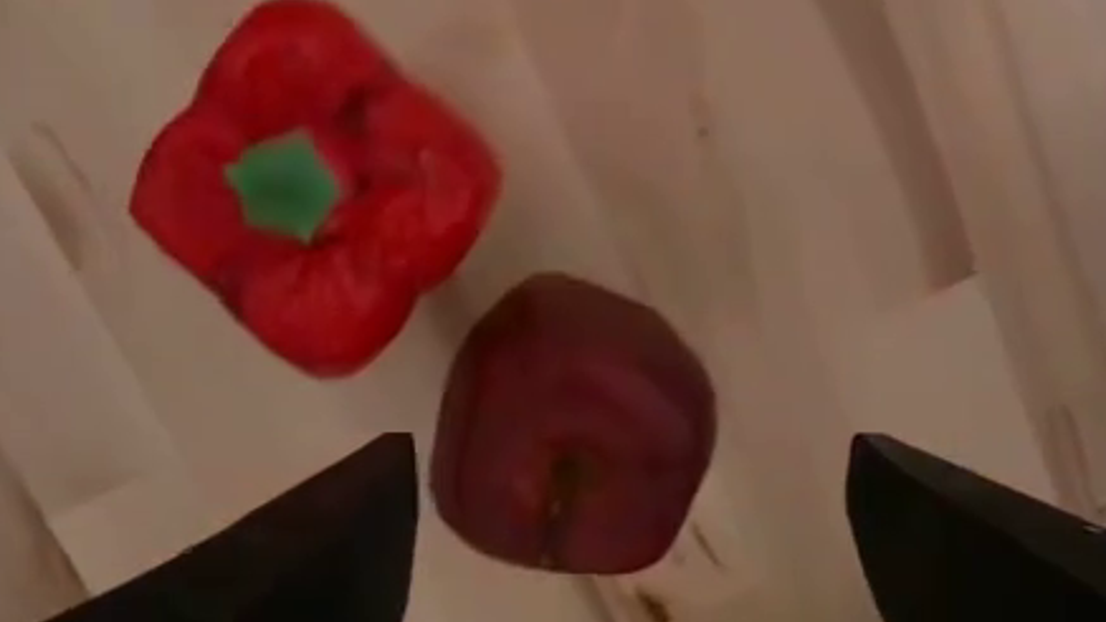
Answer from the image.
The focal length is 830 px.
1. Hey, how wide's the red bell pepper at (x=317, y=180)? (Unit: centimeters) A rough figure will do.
It's about 6 centimeters across.
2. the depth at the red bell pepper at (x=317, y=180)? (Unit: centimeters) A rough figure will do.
The red bell pepper at (x=317, y=180) sits about 15 centimeters away.
